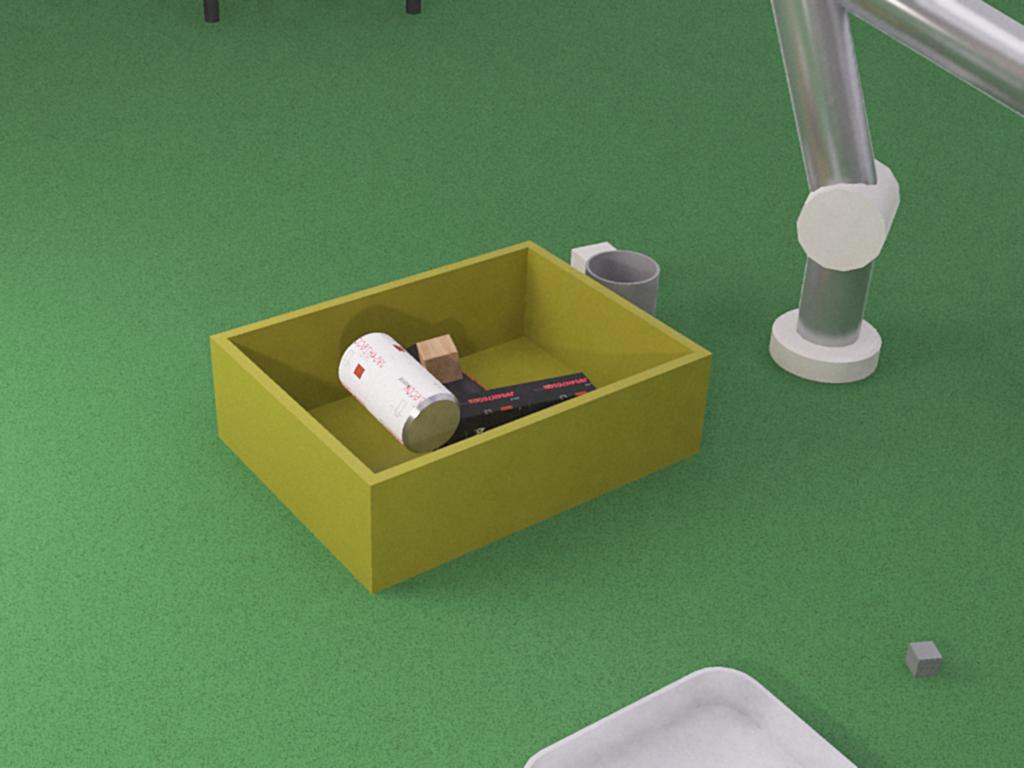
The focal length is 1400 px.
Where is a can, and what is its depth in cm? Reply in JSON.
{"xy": [400, 392], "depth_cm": 129.1}
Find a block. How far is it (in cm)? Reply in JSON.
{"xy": [923, 659], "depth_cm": 117.3}
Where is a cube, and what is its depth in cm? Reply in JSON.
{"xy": [440, 359], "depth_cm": 143.5}
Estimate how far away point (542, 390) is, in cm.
138.7
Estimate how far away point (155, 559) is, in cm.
127.6
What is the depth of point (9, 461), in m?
1.396
